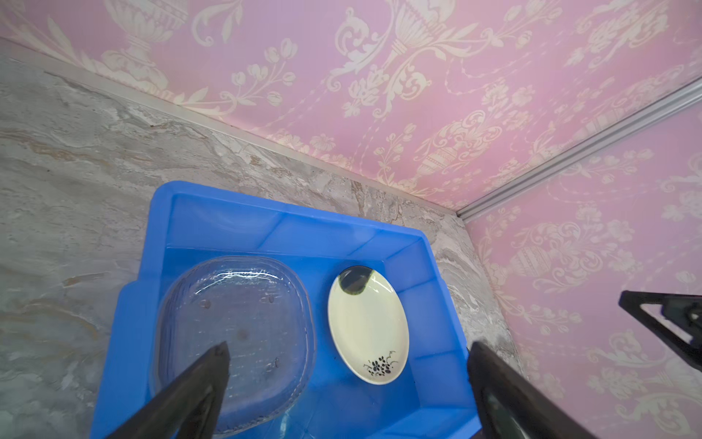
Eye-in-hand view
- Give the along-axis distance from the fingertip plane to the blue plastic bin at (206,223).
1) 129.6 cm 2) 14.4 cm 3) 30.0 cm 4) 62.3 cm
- 2
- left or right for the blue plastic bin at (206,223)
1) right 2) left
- 2
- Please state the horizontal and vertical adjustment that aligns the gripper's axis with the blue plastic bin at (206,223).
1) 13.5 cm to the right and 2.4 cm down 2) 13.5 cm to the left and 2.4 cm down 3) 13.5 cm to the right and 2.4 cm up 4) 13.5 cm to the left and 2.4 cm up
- 2
